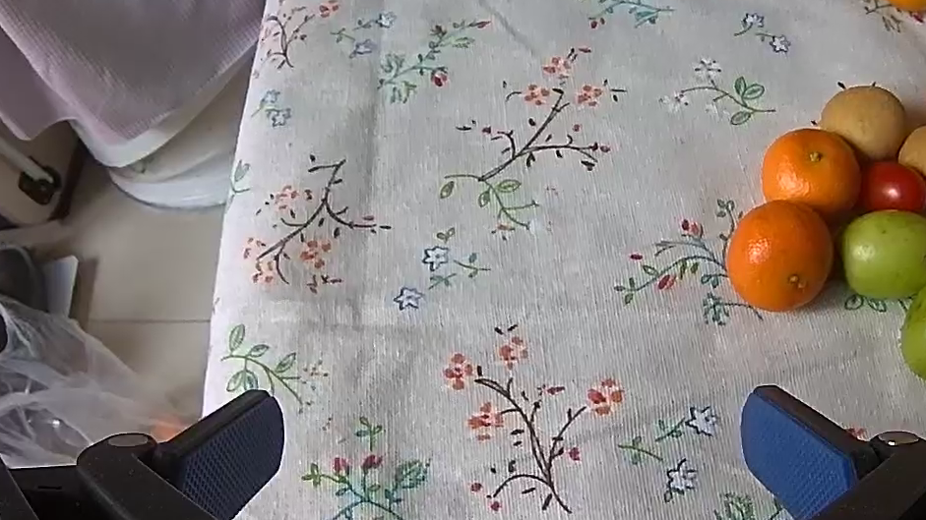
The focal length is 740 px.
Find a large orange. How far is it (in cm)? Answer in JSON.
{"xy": [777, 253], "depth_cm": 20.0}
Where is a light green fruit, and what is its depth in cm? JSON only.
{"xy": [893, 253], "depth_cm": 19.5}
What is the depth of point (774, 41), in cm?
27.0
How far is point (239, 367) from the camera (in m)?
0.232
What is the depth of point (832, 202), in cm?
21.3
